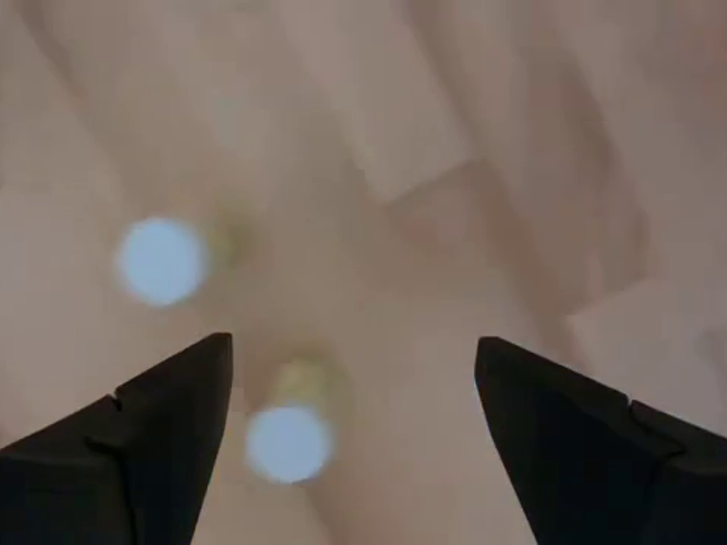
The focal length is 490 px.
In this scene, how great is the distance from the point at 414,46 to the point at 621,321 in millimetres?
136

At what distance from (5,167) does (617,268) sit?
250 millimetres

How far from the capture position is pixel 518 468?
0.092 meters

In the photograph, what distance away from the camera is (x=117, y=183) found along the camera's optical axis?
0.632 ft

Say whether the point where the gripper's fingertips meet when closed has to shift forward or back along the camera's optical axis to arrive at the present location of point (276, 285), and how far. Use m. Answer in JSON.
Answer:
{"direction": "forward", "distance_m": 0.093}

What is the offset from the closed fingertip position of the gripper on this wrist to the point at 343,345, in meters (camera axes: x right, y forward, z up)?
(-0.009, 0.098, -0.011)

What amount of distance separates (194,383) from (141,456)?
0.019 meters

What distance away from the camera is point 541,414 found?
0.084m

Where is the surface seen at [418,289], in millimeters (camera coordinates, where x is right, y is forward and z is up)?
(22, 205, -7)

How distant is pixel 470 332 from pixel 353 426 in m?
0.064

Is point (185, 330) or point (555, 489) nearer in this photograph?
point (555, 489)

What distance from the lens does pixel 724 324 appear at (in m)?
0.204

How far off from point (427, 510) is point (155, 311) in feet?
0.490

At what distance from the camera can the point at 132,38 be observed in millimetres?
185

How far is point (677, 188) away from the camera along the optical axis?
19.5 centimetres

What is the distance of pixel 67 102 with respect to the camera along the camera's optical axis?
0.187 m

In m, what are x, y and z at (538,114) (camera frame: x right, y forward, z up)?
(0.067, 0.196, 0.061)

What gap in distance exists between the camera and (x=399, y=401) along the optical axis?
212 mm

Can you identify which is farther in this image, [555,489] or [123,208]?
[123,208]

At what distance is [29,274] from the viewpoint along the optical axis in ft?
0.644

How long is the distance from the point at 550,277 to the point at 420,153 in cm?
7.2

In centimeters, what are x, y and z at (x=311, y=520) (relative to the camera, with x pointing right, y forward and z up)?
(-2.4, 22.0, -11.3)

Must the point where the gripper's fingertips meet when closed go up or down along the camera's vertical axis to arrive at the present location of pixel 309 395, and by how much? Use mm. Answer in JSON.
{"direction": "down", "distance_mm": 25}

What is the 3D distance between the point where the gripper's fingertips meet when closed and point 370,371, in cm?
10.2

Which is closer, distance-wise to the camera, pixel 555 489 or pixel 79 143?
pixel 555 489
